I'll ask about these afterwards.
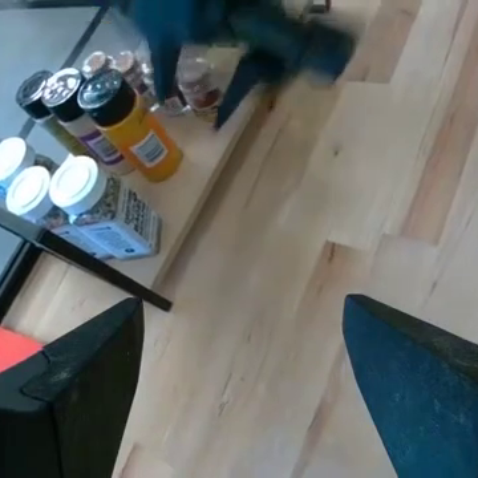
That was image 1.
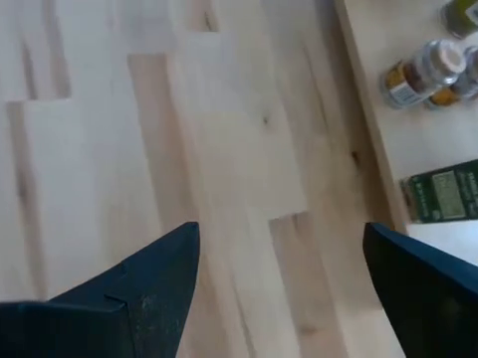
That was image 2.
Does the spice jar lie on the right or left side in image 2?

Right.

